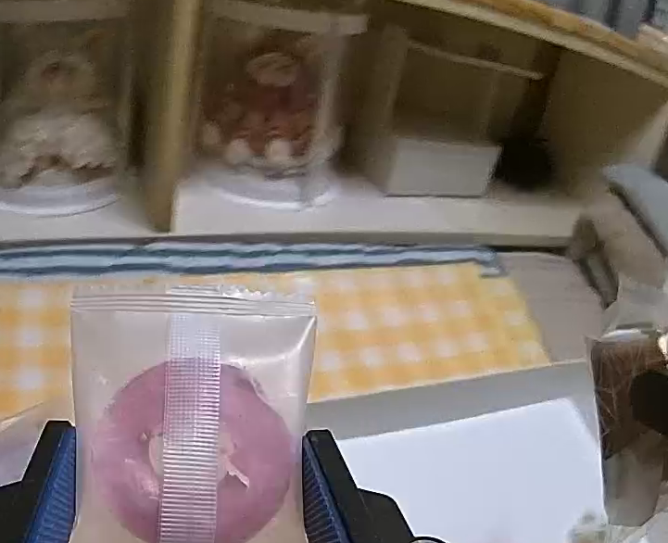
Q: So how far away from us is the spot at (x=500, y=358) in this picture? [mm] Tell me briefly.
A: Measured from the camera, the spot at (x=500, y=358) is 531 mm away.
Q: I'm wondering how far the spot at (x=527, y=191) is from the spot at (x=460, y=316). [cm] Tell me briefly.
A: The 3D distance between the spot at (x=460, y=316) and the spot at (x=527, y=191) comes to 39.5 cm.
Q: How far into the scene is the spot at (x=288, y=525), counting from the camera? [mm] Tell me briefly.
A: The spot at (x=288, y=525) appears at a camera distance of 114 mm.
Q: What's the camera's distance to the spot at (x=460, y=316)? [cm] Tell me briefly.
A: The depth of the spot at (x=460, y=316) is 55.2 cm.
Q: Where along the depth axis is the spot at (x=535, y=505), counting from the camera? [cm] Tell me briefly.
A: In this image, the depth of the spot at (x=535, y=505) is roughly 41.4 cm.
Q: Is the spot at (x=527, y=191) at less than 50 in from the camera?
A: yes
